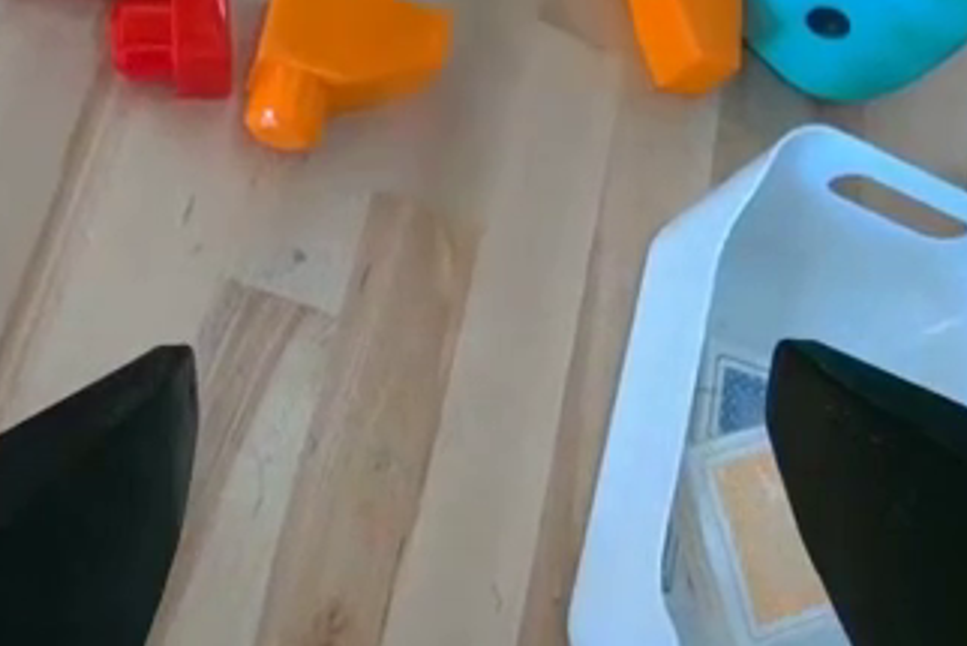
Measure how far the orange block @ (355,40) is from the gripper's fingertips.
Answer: Around 23.3 centimeters to the orange block @ (355,40).
